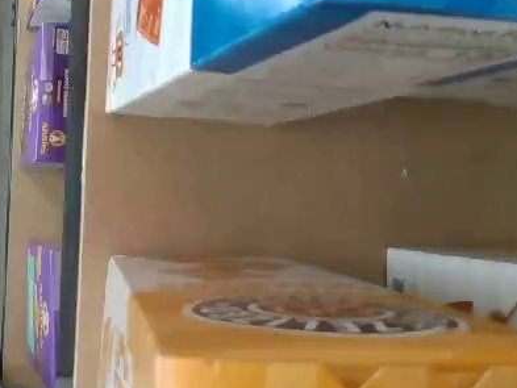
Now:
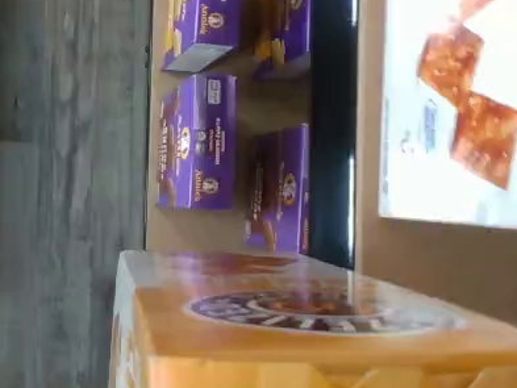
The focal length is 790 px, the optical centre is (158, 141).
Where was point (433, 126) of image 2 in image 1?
[130, 2]
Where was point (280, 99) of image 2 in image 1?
hidden
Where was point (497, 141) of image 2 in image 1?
out of view
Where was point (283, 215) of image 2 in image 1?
hidden
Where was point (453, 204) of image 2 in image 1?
[137, 79]
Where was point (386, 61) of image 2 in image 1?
out of view
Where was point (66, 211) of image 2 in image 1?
out of view
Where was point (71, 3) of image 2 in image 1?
out of view
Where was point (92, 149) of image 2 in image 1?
out of view
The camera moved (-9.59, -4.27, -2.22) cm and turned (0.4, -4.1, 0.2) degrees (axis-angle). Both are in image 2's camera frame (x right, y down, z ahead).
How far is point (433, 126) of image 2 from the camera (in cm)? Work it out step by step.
Same point in image 1: (130, 2)
Lens distortion: small
With the camera's turn undone = (130, 2) rotated by (-0.4, 4.1, -0.2) degrees = (186, 8)
Shift in x = 186 - 433 = -247 px
Pixels from centre = 186 - 158 = 28 px
Depth = (focal length · move right - pixels from centre · move ahead) / shift = (790 · (-9.59) - 28 · (-2.22)) / (-247) = (-7576.1 - (-62.16)) / (-247) = -7513.94 / (-247) = 30.4 cm
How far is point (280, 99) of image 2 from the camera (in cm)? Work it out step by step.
Same point in image 1: hidden, so can't triangulate
Estimated depth ≈ 103.1 cm
